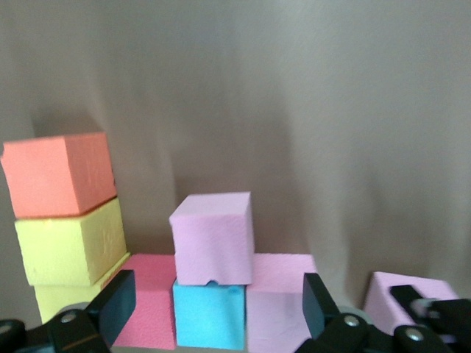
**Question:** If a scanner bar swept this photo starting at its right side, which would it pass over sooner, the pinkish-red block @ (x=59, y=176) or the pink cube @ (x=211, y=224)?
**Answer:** The pink cube

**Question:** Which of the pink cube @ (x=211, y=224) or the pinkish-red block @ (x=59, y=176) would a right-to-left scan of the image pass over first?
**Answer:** The pink cube

